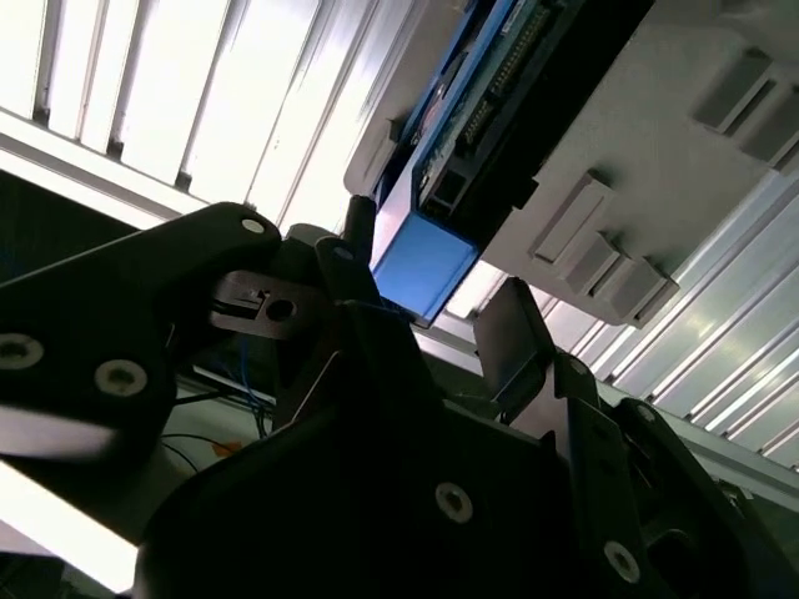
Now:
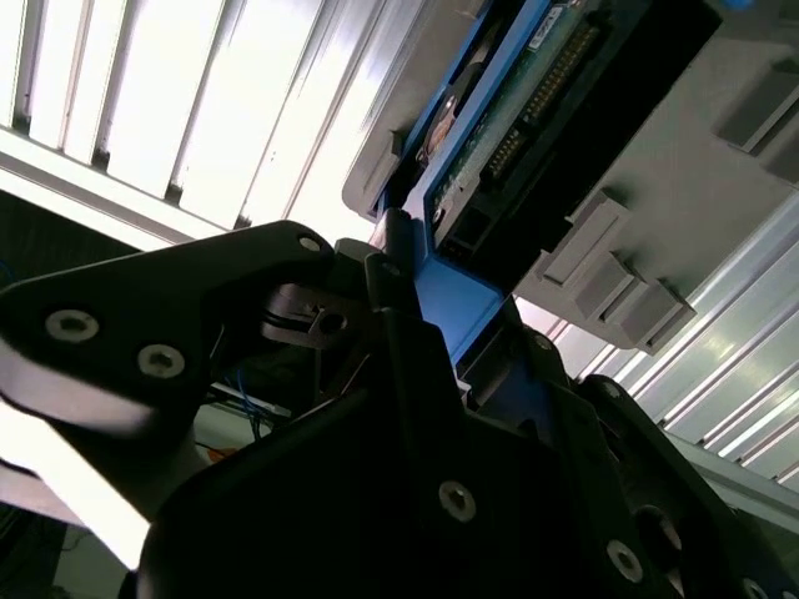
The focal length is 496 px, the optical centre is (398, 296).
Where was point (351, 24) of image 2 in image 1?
[347, 22]
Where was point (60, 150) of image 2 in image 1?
[77, 140]
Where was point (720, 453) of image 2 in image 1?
[707, 427]
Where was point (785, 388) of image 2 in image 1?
[766, 364]
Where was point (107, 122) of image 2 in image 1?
[121, 114]
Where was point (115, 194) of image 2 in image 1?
[128, 181]
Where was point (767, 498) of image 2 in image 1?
[754, 471]
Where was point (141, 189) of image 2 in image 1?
[153, 176]
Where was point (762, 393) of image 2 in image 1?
[744, 369]
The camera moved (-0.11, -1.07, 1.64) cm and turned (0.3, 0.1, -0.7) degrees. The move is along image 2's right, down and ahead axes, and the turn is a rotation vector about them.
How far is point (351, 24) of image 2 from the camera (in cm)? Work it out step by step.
Same point in image 1: (347, 22)
Lens distortion: small
Without the rotation = (347, 22) rotated by (-0.3, -0.1, 0.7) degrees = (350, 25)
Shift in x = 350 - 351 = -1 px, too small to triangulate
Depth ≈ 22.6 cm
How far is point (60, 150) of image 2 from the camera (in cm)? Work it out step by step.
Same point in image 1: (77, 140)
Lens distortion: small
Without the rotation = (77, 140) rotated by (-0.3, -0.1, 0.7) degrees = (78, 139)
Shift in x = 78 - 60 = 18 px
Pixels from centre = 78 - 398 = -320 px
Depth = (focal length · move right - pixels from centre · move ahead) / shift = (496 · (-0.11) - (-320) · 1.64) / 18 = (-54.56 - (-524.8)) / 18 = 470.24 / 18 = 26.1 cm
